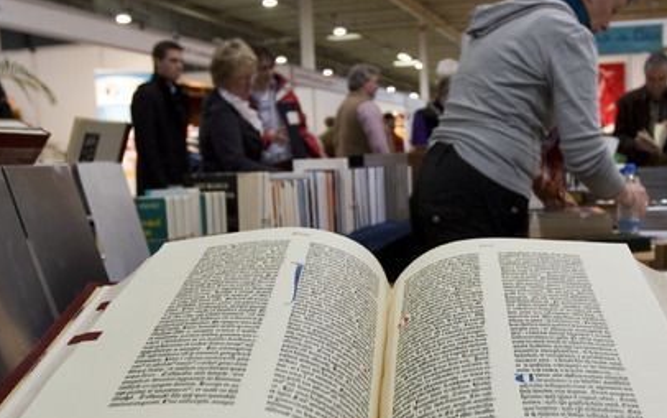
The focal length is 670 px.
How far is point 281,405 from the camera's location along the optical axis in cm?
43

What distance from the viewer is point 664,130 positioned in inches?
138

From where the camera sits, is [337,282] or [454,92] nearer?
[337,282]

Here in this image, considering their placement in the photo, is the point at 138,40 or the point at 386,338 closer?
the point at 386,338

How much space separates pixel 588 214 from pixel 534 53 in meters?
0.61

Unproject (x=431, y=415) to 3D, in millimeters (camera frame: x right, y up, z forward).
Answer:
(66, -138, 444)

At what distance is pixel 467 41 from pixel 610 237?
2.19 feet

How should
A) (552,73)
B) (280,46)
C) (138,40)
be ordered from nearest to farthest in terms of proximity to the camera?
(552,73) < (138,40) < (280,46)

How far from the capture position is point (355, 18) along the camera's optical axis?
1414cm

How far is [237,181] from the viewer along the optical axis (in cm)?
230

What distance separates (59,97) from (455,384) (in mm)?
6688

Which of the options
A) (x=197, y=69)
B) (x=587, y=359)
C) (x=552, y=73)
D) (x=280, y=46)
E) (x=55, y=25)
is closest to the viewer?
(x=587, y=359)

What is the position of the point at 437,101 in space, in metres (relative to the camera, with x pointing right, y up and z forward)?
(0.70, 0.72, 4.45)

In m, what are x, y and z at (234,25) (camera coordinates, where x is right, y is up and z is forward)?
(-1.98, 3.71, 13.89)

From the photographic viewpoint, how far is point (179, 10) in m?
12.3

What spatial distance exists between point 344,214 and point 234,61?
2.70 ft

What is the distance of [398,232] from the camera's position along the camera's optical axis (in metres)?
2.99

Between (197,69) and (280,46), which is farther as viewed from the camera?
(280,46)

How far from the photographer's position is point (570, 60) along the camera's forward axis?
154cm

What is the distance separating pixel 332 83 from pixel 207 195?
7689mm

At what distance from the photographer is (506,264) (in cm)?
60

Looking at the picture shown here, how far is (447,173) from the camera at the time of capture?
174 cm

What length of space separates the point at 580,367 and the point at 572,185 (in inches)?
111
